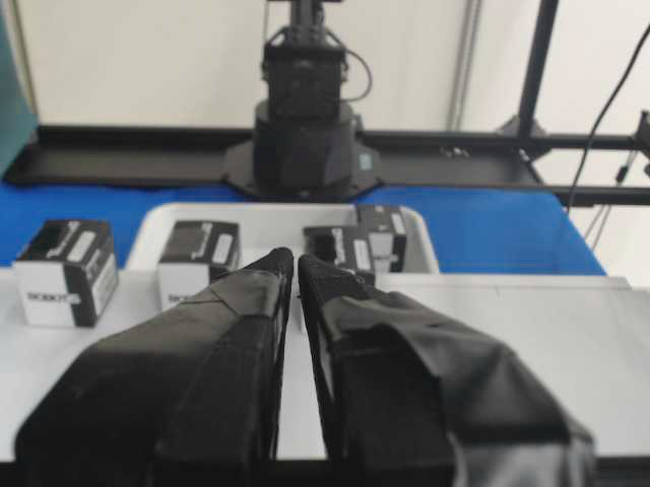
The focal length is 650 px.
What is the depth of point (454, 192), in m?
0.823
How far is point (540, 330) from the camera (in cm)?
47.2
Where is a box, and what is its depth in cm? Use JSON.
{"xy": [66, 269], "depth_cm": 43.7}
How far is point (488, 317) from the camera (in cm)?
48.5
